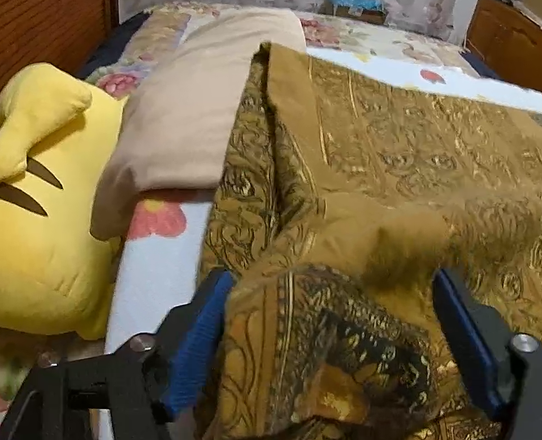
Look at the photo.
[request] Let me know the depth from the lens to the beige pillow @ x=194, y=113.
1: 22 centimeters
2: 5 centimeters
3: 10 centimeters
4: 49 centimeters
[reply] 1: 22 centimeters
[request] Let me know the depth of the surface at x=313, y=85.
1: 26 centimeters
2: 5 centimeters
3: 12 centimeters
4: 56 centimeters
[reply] 1: 26 centimeters
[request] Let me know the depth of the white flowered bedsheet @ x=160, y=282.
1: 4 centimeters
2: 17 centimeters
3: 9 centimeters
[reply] 2: 17 centimeters
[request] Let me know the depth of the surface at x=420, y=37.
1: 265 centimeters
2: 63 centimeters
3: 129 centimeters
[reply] 3: 129 centimeters
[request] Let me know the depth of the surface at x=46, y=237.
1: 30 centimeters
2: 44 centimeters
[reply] 1: 30 centimeters
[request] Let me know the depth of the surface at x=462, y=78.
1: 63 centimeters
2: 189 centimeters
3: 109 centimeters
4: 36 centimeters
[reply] 4: 36 centimeters
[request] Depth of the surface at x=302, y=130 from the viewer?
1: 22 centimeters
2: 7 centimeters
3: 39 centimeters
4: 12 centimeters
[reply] 1: 22 centimeters
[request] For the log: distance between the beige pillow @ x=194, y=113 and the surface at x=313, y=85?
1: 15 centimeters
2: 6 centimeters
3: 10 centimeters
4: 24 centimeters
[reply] 3: 10 centimeters
